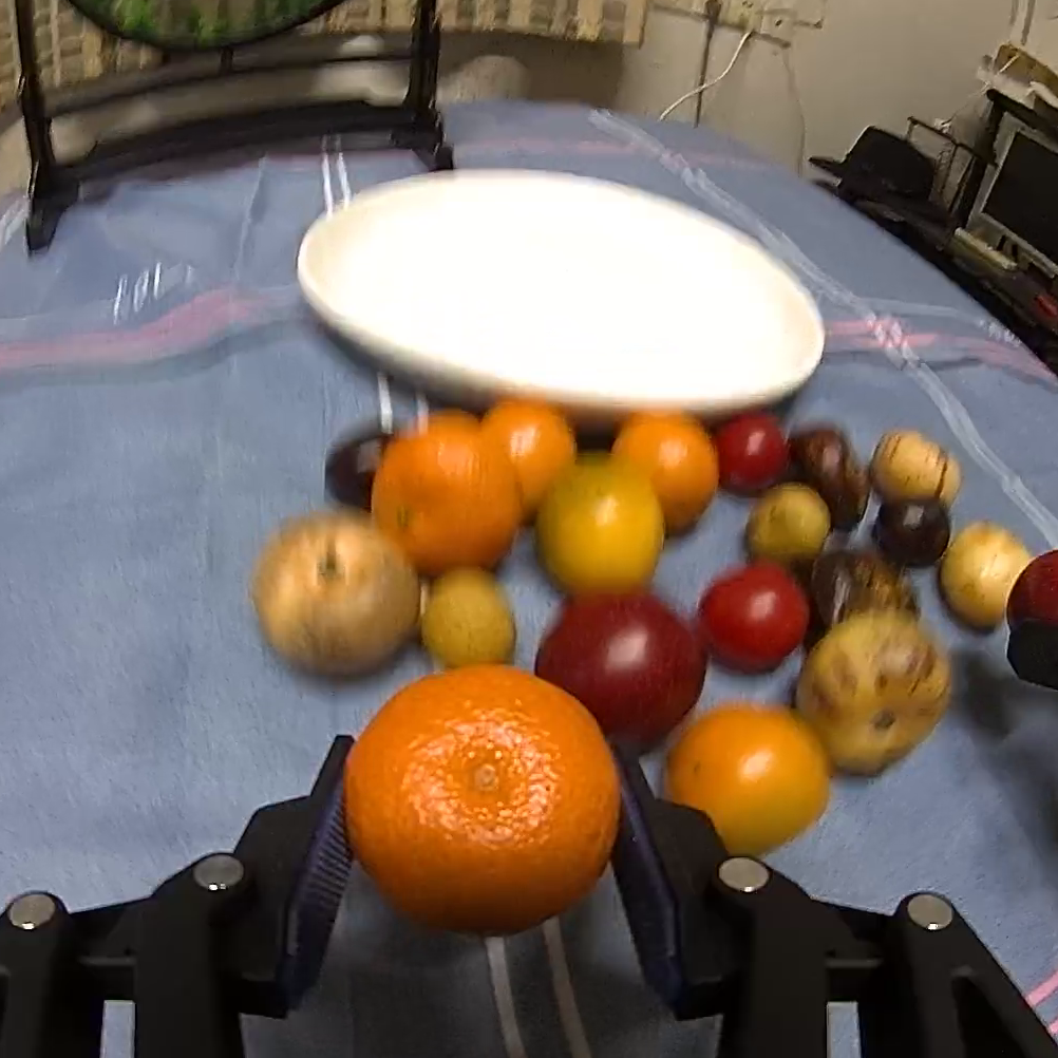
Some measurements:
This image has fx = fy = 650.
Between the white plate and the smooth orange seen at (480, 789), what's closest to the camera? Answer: The smooth orange
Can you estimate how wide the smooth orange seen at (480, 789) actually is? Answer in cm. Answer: 4.2 centimetres
